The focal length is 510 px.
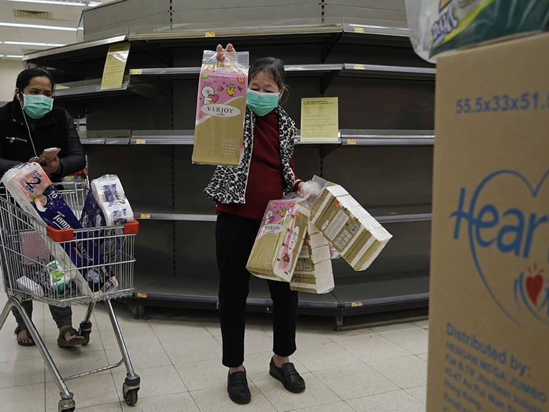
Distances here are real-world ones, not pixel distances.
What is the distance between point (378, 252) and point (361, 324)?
5.16 ft

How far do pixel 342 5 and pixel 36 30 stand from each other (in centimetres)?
1040

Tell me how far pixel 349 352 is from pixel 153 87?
6.90 feet

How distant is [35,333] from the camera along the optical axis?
211 cm

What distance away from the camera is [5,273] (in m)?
2.20

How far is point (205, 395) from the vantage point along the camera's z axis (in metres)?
2.28

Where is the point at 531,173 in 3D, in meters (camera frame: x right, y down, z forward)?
(0.28, -0.04, 0.56)

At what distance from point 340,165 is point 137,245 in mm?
1696

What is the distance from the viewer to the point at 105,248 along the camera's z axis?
6.68 ft

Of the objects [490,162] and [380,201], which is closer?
[490,162]

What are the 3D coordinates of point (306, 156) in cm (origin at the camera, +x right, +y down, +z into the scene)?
(23, -35, 355)

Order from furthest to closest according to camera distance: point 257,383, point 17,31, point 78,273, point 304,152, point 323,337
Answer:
point 17,31 → point 304,152 → point 323,337 → point 257,383 → point 78,273

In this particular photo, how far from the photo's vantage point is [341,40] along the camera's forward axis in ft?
10.8

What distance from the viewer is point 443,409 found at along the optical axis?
71cm

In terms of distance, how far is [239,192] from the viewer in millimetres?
2087

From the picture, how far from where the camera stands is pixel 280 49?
11.4ft

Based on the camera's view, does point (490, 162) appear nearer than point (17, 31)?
Yes

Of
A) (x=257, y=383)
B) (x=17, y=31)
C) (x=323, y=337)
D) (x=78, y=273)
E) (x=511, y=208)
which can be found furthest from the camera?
(x=17, y=31)

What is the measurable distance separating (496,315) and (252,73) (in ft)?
5.45

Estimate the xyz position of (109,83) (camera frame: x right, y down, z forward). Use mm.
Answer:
(-1034, -766, 3155)

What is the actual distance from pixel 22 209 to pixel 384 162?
2.58 meters

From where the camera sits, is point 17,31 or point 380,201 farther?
point 17,31

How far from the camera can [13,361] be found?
260 cm
